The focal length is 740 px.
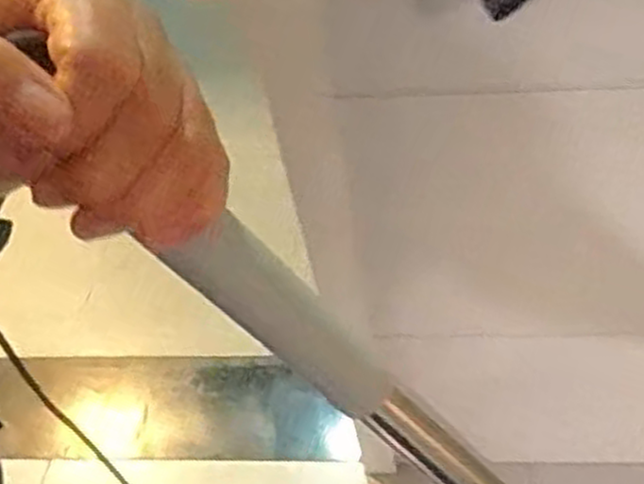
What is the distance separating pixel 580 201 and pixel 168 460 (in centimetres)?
86.3

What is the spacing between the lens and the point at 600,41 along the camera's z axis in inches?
20.14

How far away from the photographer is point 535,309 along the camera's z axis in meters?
0.825

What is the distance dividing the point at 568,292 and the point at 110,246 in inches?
34.57

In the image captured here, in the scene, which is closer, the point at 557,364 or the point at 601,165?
the point at 601,165

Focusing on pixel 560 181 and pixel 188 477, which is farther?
pixel 188 477

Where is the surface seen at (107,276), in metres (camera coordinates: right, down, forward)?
(-0.386, 0.056, 1.400)

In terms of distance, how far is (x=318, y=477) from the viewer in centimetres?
125.1

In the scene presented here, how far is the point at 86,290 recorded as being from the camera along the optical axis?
1.397 m

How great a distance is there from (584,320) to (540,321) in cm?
5.0

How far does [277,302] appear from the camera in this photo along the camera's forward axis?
29.1 cm

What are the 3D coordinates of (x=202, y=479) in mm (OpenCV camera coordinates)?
(-188, 375, 1272)

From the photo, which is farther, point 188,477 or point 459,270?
point 188,477

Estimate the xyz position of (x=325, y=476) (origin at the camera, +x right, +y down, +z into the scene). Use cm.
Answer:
(0.9, 37.0, 125.1)

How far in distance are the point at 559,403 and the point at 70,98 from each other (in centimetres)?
92.0

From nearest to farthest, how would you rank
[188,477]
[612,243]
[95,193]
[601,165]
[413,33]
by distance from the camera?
[95,193] < [413,33] < [601,165] < [612,243] < [188,477]

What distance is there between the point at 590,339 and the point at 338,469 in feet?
1.702

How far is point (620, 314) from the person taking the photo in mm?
832

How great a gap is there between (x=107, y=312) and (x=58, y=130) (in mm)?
1223

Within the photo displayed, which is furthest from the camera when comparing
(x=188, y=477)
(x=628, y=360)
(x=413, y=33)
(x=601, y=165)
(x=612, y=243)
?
(x=188, y=477)

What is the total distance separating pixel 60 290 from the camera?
1.391m

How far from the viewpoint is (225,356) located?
1390 mm

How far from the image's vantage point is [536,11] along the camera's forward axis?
19.06 inches
